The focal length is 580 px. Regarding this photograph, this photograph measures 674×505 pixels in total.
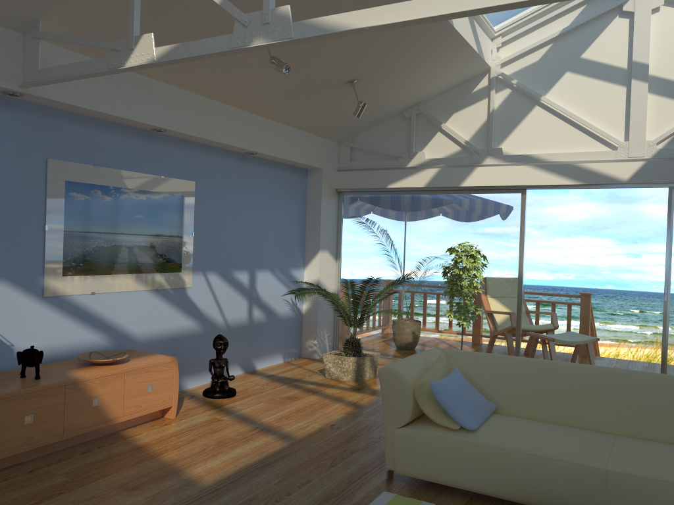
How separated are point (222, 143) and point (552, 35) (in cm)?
344

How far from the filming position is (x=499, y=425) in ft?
10.6

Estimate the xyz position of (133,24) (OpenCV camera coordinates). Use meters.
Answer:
(-1.07, -1.21, 3.08)

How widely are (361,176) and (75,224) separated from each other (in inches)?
137

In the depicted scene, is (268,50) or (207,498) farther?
(268,50)

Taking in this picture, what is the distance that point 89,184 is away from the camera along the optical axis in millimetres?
4222

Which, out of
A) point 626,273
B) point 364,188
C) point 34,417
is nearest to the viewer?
point 34,417

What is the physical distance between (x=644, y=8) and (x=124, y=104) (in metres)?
4.70

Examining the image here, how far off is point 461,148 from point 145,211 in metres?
3.40

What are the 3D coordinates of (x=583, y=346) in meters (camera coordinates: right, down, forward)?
(3.18, 1.22, 7.52)

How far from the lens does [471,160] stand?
621 cm

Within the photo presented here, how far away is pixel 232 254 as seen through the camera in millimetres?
5663

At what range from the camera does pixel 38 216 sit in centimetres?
390

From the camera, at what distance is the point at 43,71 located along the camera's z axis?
3461 mm

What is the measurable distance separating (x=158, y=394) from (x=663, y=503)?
3.16 m

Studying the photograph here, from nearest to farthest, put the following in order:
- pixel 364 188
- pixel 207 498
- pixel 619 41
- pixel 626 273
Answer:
pixel 207 498 → pixel 619 41 → pixel 364 188 → pixel 626 273

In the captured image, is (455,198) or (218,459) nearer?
(218,459)

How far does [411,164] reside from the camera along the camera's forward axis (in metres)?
6.55

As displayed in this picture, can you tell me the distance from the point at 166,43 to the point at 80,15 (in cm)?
64

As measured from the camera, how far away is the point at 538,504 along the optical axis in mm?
2872

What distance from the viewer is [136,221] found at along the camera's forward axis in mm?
4616

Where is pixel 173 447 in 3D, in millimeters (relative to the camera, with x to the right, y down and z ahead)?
(-1047, 1250, 3738)

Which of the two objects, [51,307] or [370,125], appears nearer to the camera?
[51,307]
